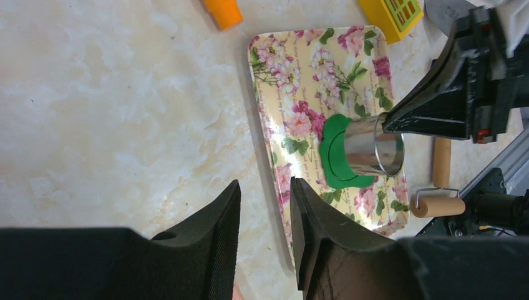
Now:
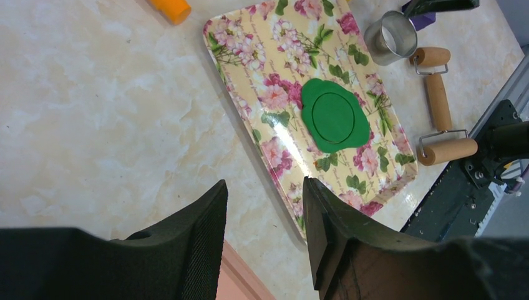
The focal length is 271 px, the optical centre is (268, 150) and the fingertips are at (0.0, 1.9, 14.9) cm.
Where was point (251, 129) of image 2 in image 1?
[270, 151]
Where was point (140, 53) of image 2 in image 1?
[181, 52]
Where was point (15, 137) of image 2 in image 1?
[38, 113]
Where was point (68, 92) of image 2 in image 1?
[101, 78]
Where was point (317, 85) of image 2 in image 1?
[340, 121]
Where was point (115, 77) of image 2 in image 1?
[151, 72]
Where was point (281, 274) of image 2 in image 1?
[264, 295]
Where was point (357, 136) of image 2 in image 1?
[363, 177]
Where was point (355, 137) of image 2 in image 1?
[362, 178]
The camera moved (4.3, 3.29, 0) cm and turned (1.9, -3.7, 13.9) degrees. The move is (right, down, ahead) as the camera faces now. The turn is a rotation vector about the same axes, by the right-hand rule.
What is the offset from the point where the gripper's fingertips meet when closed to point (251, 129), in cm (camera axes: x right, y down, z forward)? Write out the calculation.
Same point in image 1: (270, 151)
Lens distortion: small
Without the rotation = (270, 151) rotated by (-1.9, 3.7, -13.9) degrees = (289, 157)
Parallax in x = 289 − 251 = 38 px
Pixels from centre = 289 − 268 = 21 px
Depth = (focal length × move right − pixels from centre × move ahead) / parallax = (271 × 4.3 − 21 × 0) / 38 = (1165.3 − 0) / 38 = 1165.3 / 38 = 30.7 cm
Right of the camera = (x − centre x) × depth / focal length = (251 − 268) × 30.7 / 271 = -1.9 cm
Down from the camera = (y − centre y) × depth / focal length = (129 − 150) × 30.7 / 271 = -2.4 cm
From the fingertips = (right, down, depth) − fingertips = (-1.9, -2.4, 30.7) − (0.0, 1.9, 14.9) = (-1.9, -4.3, 15.8) cm
If I closed now, would that point be between the fingertips? no
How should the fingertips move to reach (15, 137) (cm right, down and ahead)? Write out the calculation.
Same point in image 1: (38, 113)
Lens distortion: small
Without the rotation = (38, 113) rotated by (-1.9, 3.7, -13.9) degrees = (66, 175)
Parallax in x = 66 − 15 = 51 px
Pixels from centre = 66 − 268 = -202 px
Depth = (focal length × move right − pixels from centre × move ahead) / parallax = (271 × 4.3 − (-202) × 0) / 51 = (1165.3 − 0) / 51 = 1165.3 / 51 = 22.8 cm
Right of the camera ≈ -21.6 cm
Down from the camera ≈ -1.1 cm
From the fingertips = (right, down, depth) − fingertips = (-21.6, -1.1, 22.8) − (0.0, 1.9, 14.9) = (-21.6, -3.0, 7.9) cm
If I closed now, would that point be between the fingertips? no
